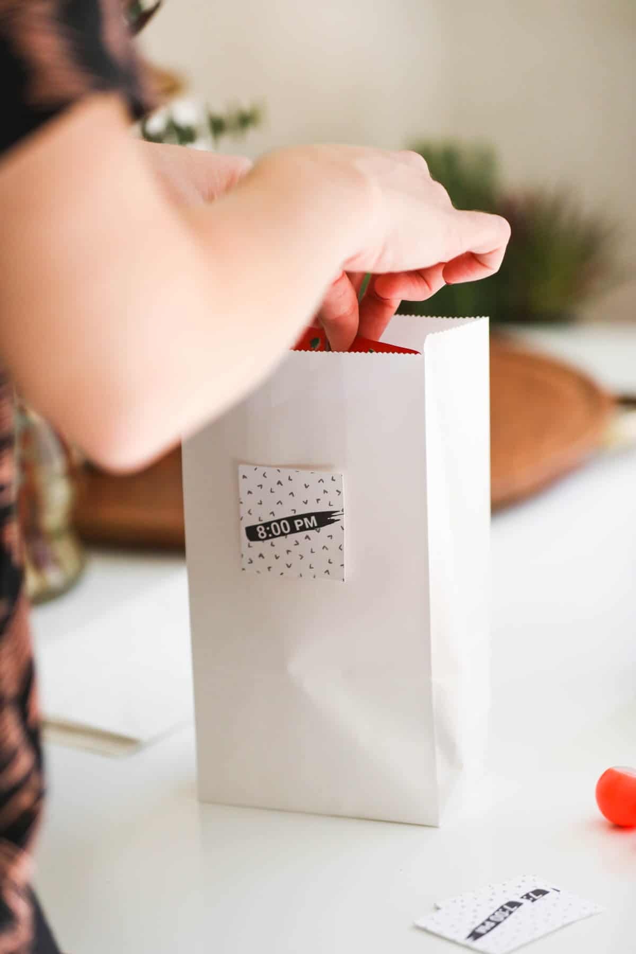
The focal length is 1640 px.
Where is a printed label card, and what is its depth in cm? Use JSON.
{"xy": [291, 522], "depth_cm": 78.6}
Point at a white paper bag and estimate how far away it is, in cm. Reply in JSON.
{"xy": [363, 621], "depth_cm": 78.5}
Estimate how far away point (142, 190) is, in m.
0.55
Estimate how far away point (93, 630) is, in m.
1.08
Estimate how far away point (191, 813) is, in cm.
82.9
